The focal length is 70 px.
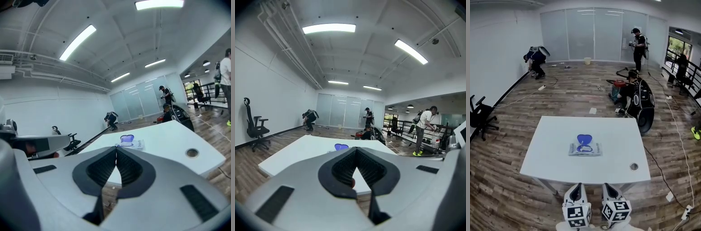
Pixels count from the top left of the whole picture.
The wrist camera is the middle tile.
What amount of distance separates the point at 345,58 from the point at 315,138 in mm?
3716

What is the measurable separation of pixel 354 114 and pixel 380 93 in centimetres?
271.8

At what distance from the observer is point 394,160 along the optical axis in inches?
2.31

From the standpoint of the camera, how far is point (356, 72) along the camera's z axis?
12.172 ft

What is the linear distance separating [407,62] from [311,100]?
228.30 inches

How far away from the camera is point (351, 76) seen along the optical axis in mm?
3893

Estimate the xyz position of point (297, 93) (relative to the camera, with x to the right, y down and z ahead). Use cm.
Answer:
(-259.2, -102.3, 277.3)

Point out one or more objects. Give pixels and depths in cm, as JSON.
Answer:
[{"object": "blue lid", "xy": [341, 146], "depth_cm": 48.4}]

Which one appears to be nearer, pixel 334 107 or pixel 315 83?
pixel 315 83

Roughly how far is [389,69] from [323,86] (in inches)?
179.61

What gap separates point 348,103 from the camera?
4860 mm

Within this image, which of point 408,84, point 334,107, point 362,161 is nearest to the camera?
point 362,161

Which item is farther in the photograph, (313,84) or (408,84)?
(313,84)

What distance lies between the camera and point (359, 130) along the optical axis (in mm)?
4469

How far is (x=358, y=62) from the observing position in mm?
2963

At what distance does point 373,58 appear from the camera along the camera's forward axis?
2.465 meters

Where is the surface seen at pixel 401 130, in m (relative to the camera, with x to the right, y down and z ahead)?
(2.564, 0.780, 2.904)

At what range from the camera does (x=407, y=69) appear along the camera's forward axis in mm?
2443
